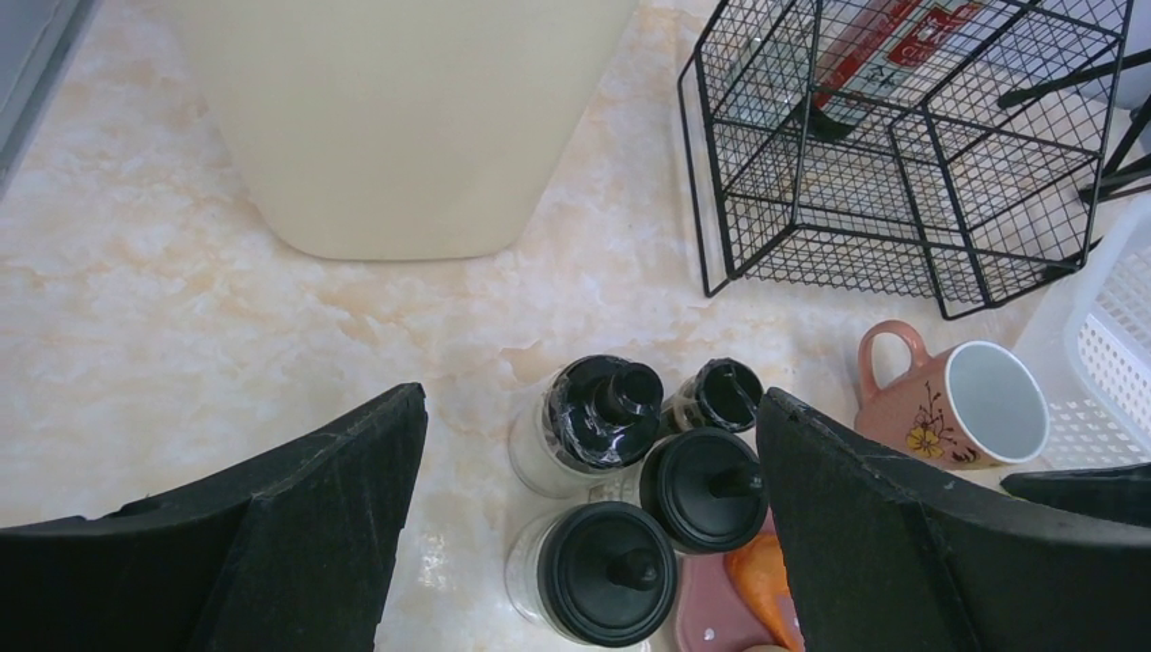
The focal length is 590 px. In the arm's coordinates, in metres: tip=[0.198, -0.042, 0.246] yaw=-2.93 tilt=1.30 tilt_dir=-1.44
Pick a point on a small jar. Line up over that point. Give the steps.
Small jar: pixel (713, 401)
Where the gripper would land: (475, 510)
Error right in the picture ≈ 0.108 m
Error up in the picture ≈ 0.047 m
Picture right, in the arm's axes = (cos(yaw), sin(yaw)) = (cos(-2.93), sin(-2.93)) = (-0.978, -0.210)
Picture up, in the arm's axes = (-sin(yaw), cos(yaw)) = (0.210, -0.978)
Move = error right · picture right + error up · picture up = 0.108 · (-0.978, -0.210) + 0.047 · (0.210, -0.978) = (-0.096, -0.069) m
Goal = tip + move = (0.198, -0.042) + (-0.096, -0.069) = (0.102, -0.111) m
Length of the move = √((-0.096)² + (-0.069)²) = 0.118 m
Lined up already (within 0.02 m)? 0.118 ≥ 0.02, so no
